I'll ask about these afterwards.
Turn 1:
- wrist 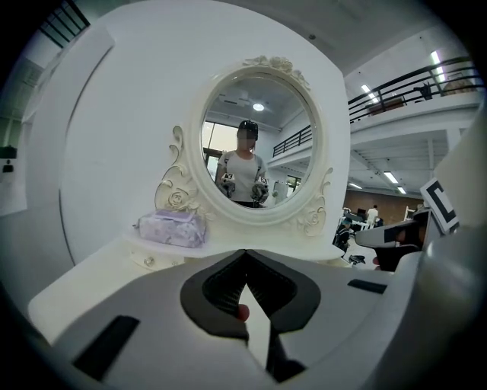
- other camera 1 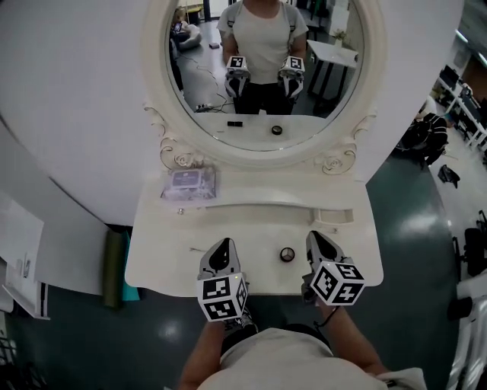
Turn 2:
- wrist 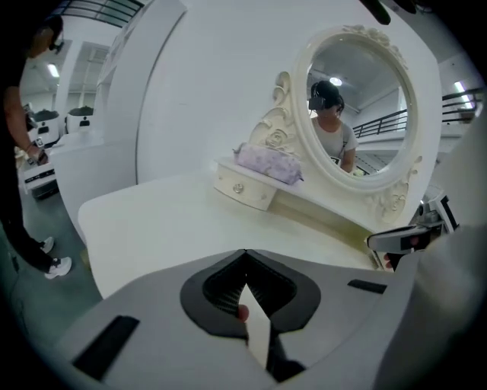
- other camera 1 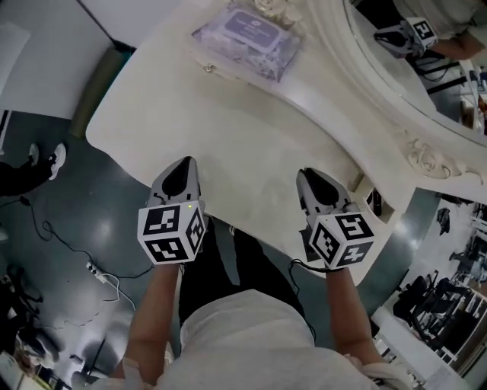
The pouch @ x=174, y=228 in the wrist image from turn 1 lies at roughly 9 in from the camera.
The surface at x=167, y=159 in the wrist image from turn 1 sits 12 in from the camera.
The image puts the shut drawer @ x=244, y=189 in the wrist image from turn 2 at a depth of 11 in.
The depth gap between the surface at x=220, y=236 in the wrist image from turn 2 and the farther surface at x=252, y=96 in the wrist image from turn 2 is 5 in.
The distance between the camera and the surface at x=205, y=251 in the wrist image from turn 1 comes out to 10 in.
